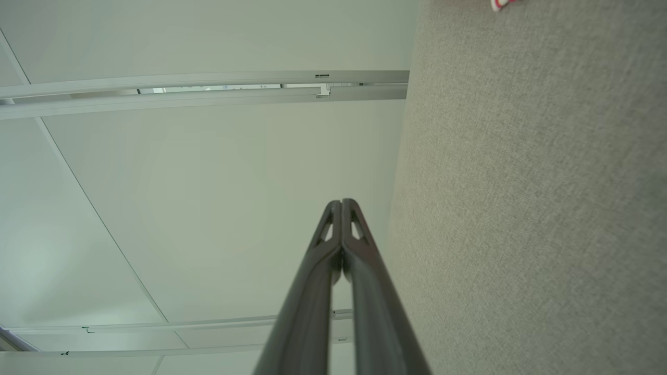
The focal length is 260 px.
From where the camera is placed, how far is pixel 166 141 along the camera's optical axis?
28.16 inches

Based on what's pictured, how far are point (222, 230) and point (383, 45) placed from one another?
0.760m

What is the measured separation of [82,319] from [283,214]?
1.115 metres

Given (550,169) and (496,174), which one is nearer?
(550,169)

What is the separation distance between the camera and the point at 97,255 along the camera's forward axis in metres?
0.912

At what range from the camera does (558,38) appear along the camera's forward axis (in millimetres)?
129

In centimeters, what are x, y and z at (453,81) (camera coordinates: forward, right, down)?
(23.3, 10.9, -9.4)

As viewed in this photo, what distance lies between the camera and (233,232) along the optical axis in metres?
0.895

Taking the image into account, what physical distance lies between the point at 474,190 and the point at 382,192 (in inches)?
25.50

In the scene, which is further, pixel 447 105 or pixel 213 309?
pixel 213 309

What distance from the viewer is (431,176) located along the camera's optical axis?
28.4 cm

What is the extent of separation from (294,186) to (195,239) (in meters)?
0.419

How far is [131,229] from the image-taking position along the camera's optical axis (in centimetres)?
86.2

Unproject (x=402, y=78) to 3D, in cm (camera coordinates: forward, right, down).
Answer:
(67.5, 18.0, -28.1)

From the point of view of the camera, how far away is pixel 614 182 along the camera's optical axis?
10.8 cm

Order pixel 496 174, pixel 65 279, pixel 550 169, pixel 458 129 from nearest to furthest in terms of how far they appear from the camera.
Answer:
pixel 550 169 → pixel 496 174 → pixel 458 129 → pixel 65 279

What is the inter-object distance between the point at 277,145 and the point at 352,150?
22.1 cm

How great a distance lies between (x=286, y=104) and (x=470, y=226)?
58.8 cm

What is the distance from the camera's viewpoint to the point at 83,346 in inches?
47.11

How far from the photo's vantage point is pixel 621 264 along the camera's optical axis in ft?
0.351

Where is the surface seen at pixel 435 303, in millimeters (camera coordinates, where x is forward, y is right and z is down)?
(289, 116, 134)

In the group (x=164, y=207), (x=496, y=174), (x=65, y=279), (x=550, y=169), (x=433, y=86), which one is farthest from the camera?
(x=65, y=279)
